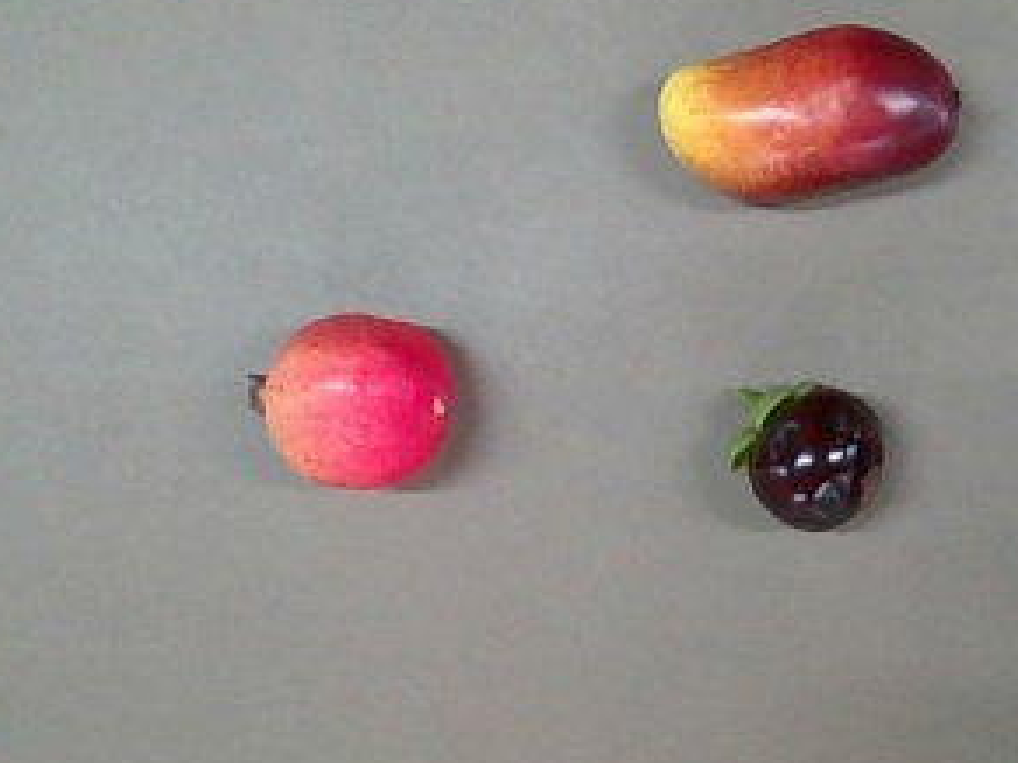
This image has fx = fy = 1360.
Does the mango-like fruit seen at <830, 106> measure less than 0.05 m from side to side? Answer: no
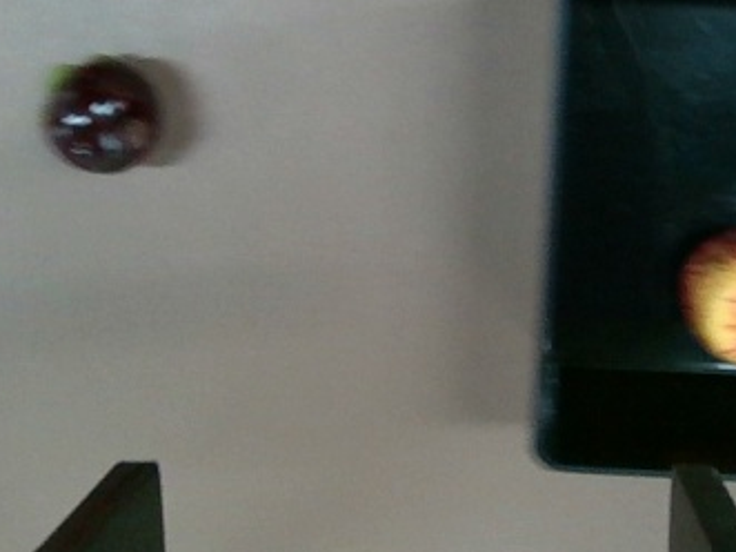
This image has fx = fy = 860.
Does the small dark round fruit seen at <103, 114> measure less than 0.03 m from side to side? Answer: no
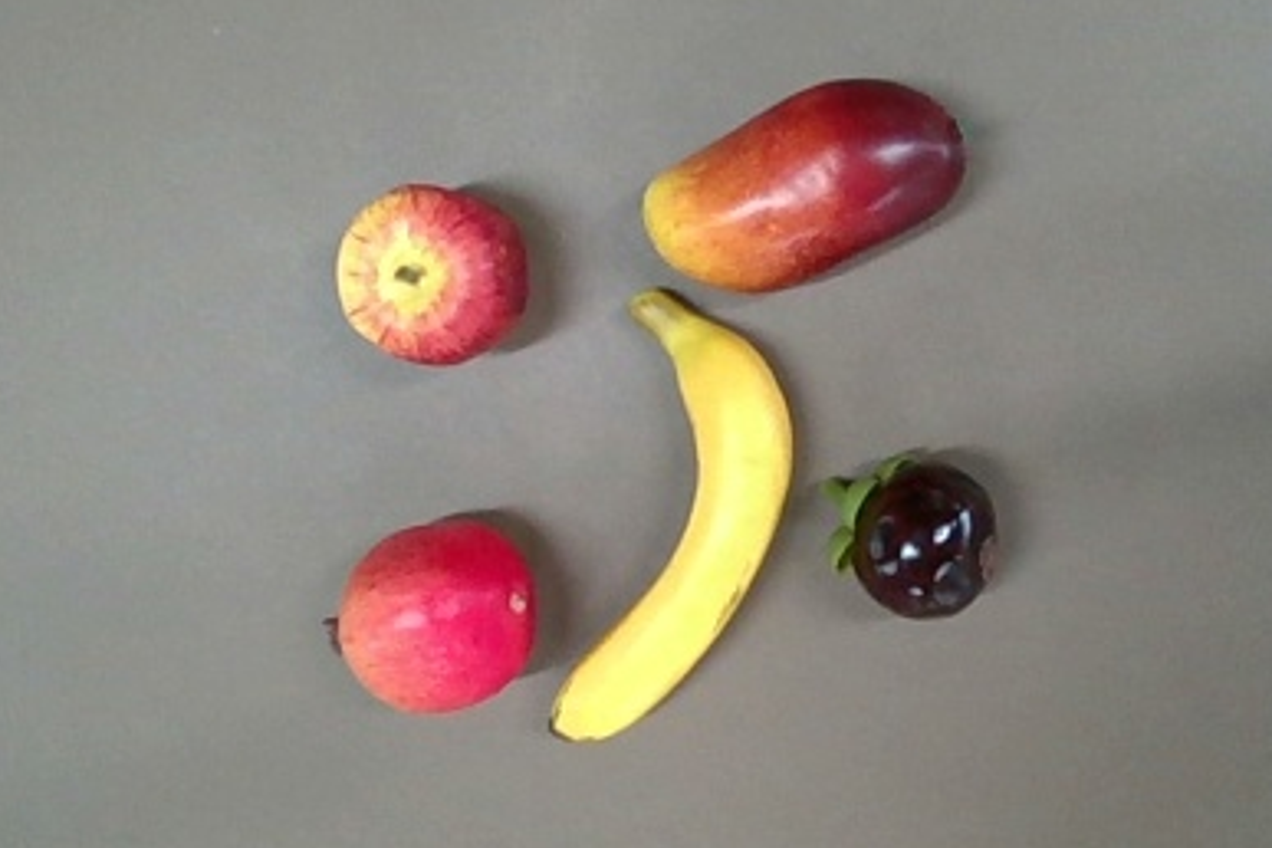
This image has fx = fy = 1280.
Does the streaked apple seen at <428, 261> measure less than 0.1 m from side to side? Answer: yes
